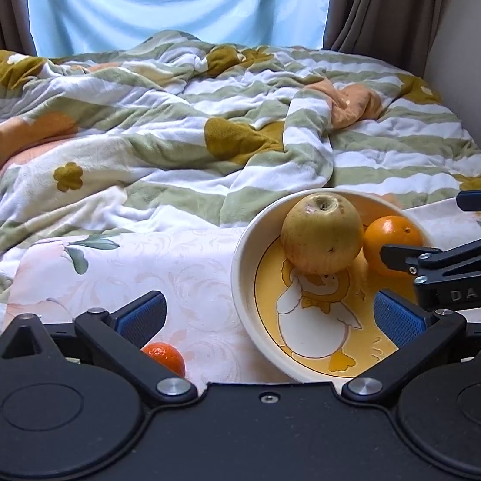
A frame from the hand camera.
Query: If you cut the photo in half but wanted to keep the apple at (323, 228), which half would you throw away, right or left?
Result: left
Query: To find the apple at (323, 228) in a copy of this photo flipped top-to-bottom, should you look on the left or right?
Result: right
